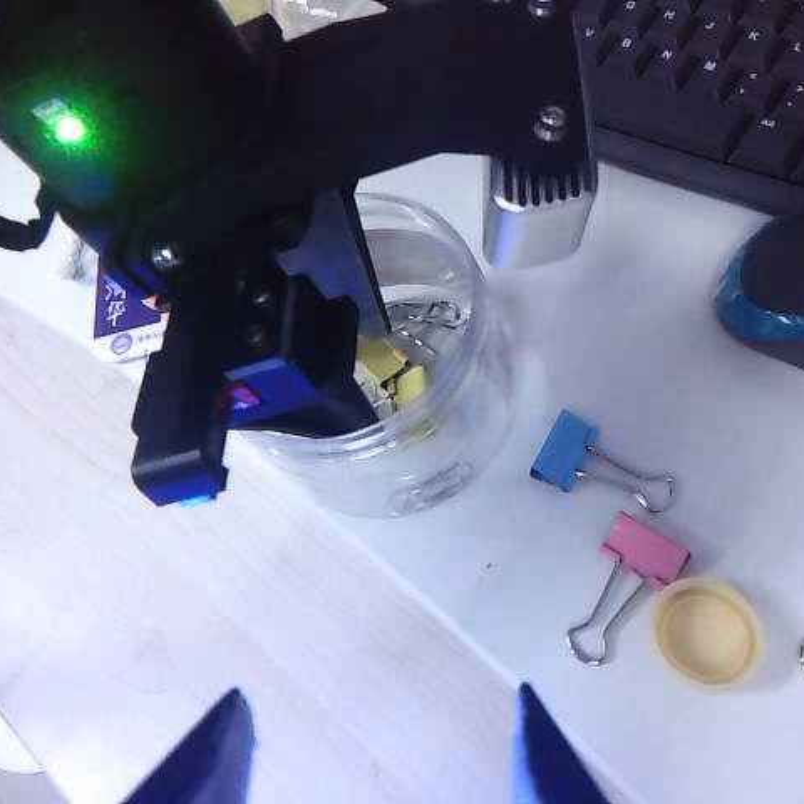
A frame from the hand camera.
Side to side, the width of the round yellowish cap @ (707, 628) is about 0.031 m.
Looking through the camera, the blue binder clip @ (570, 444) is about 0.272 m away.
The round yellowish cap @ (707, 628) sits 0.238 m from the camera.
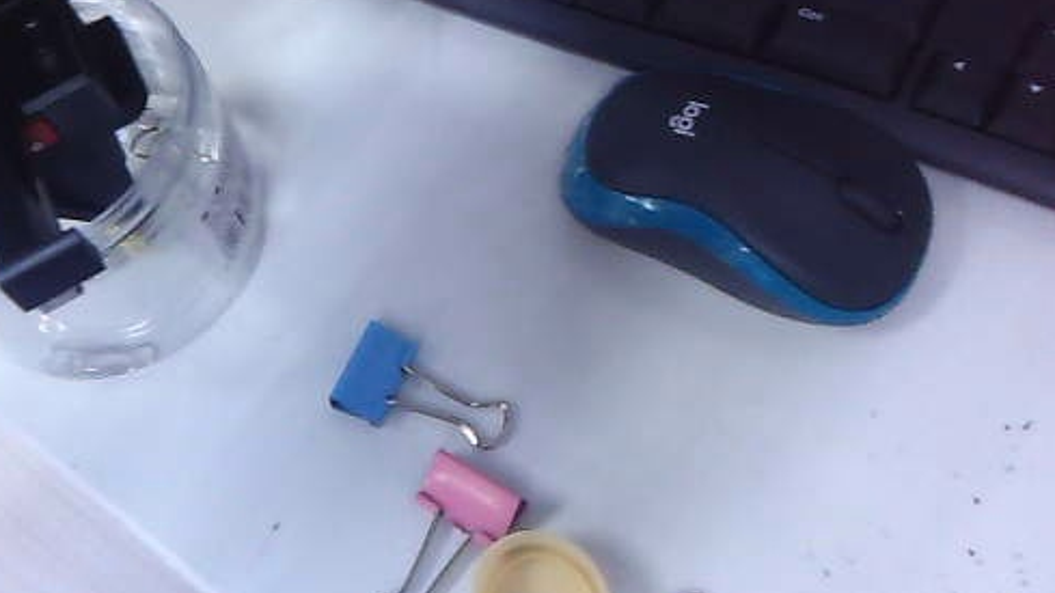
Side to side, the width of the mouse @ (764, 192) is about 0.054 m.
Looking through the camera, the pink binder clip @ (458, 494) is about 0.252 m away.
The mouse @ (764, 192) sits 0.250 m from the camera.
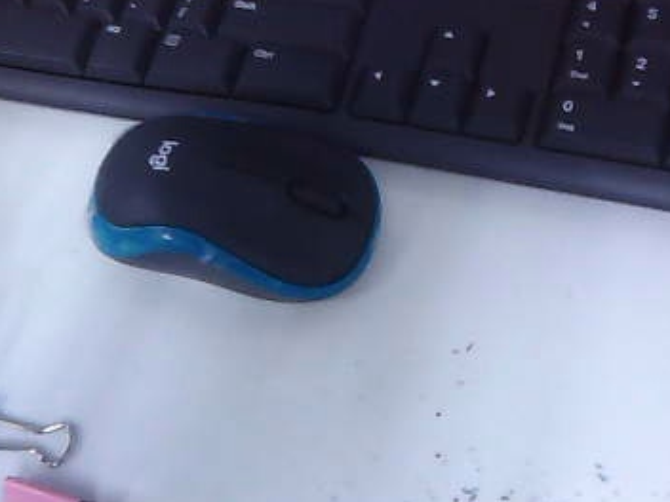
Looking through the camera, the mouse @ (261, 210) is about 0.266 m away.
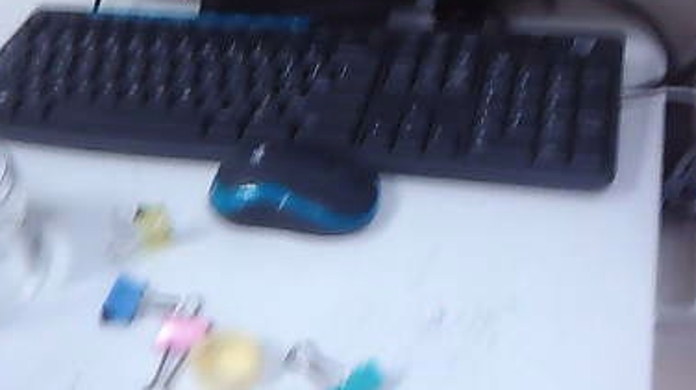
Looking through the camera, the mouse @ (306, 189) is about 0.457 m away.
